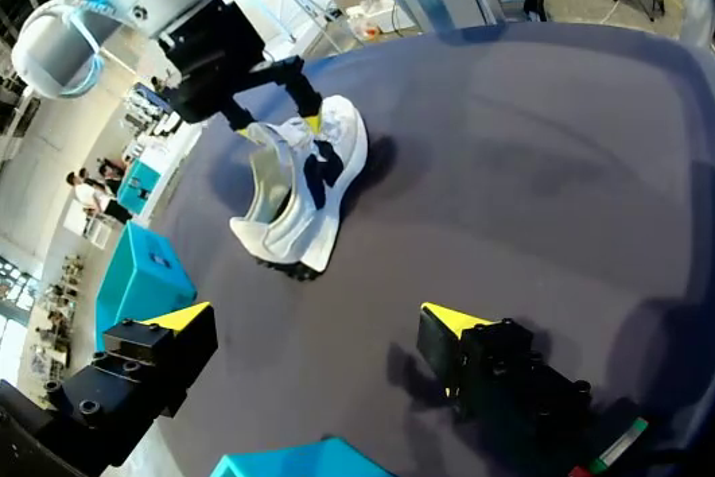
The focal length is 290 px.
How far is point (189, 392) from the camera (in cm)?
39.5
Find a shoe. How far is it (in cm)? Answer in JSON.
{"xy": [303, 173], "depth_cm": 34.0}
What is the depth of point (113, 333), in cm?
6.2
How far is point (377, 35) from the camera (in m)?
2.22
